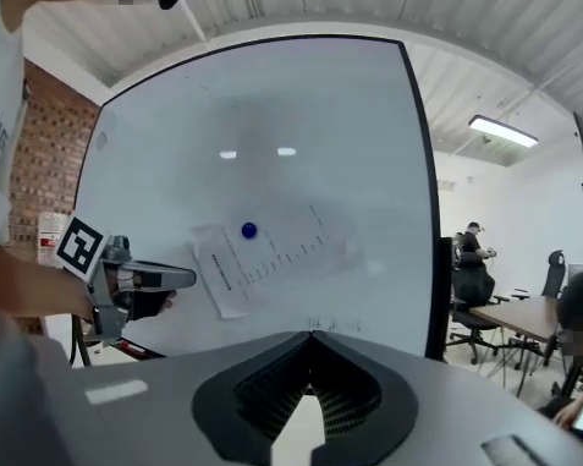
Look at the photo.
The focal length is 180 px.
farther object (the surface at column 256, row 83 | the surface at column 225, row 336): The surface at column 256, row 83.
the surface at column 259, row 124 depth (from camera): 373 mm.
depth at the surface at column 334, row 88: 351 mm.
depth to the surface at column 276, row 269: 329 mm.
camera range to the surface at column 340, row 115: 340 mm.
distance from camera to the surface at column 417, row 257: 282 mm.
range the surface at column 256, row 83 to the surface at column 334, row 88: 193 mm.
